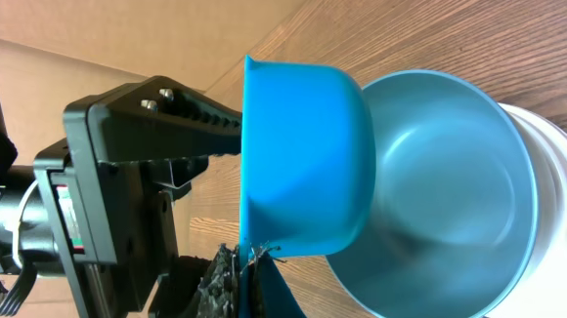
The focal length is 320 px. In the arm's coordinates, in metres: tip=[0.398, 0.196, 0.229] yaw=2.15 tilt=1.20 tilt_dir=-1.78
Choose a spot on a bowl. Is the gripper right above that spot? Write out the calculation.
Bowl: pixel (431, 265)
Going straight down, the gripper lands at: (539, 258)
Error right in the picture ≈ -0.073 m
Error up in the picture ≈ -0.008 m
Picture right, in the arm's axes = (cos(yaw), sin(yaw)) = (cos(2.15), sin(2.15)) = (-0.547, 0.837)
Picture up, in the arm's axes = (-sin(yaw), cos(yaw)) = (-0.837, -0.547)
Move = error right × picture right + error up × picture up = -0.073 × (-0.547, 0.837) + (-0.008) × (-0.837, -0.547) = (0.047, -0.057) m
Goal = tip + move = (0.398, 0.196) + (0.047, -0.057) = (0.445, 0.139) m
Distance to move = √(0.047² + (-0.057)²) = 0.074 m
Lined up (within 0.02 m)? 0.074 ≥ 0.02, so no
